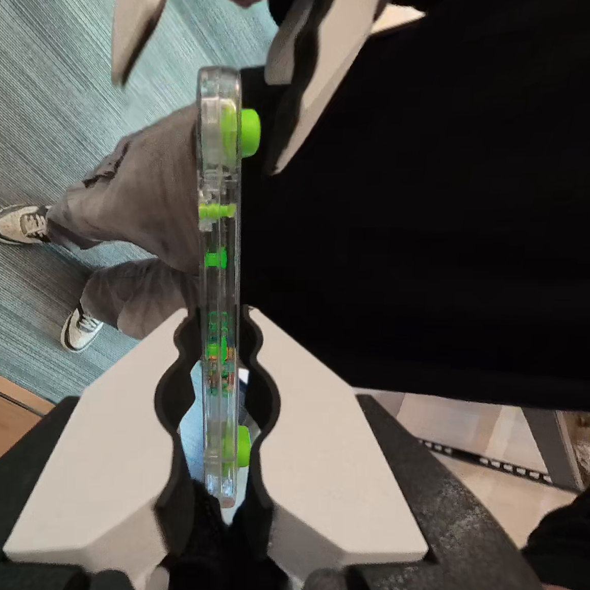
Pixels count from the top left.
Prompt: which of point (434, 304) and point (553, 205) does the camera see from farther away
[A] point (434, 304) [B] point (553, 205)
Response: A

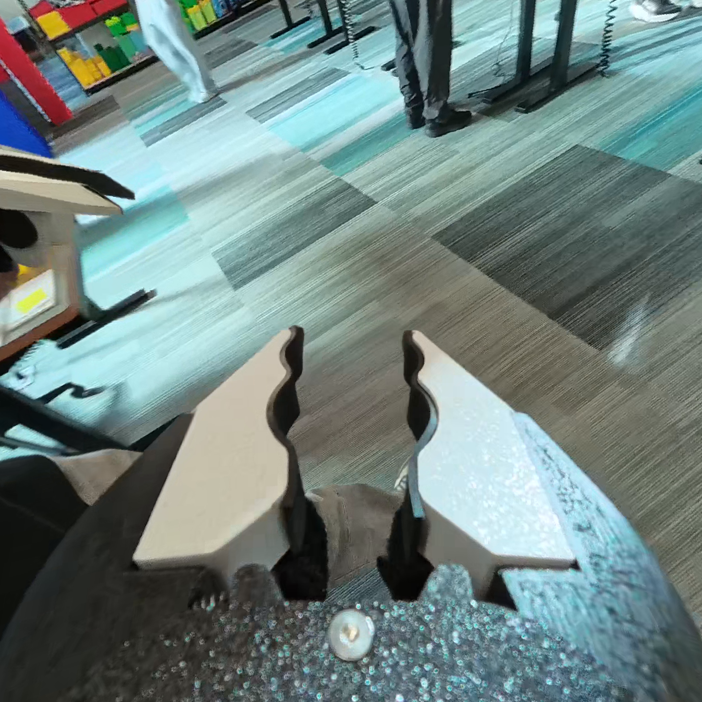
Prompt: which of point (279, 174) and point (585, 414) does the camera see from farther away
[A] point (585, 414) [B] point (279, 174)
Response: B

